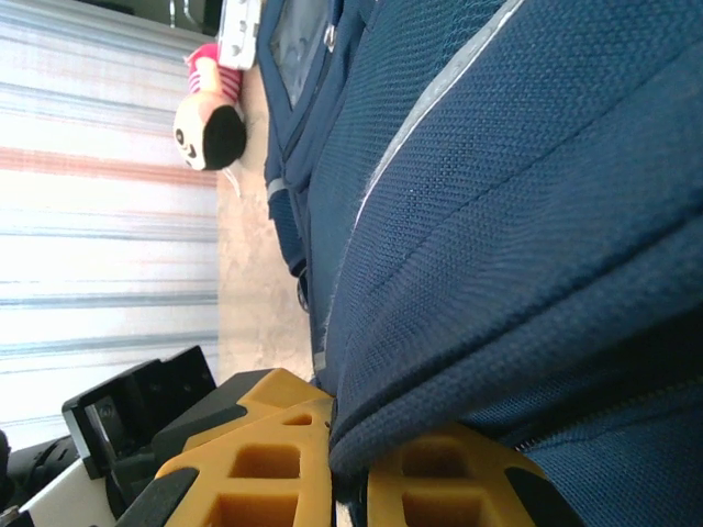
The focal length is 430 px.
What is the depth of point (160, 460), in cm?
16.6
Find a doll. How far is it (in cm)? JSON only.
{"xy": [209, 126], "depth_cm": 55.3}
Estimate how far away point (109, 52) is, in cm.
74.0
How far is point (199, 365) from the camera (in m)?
0.224
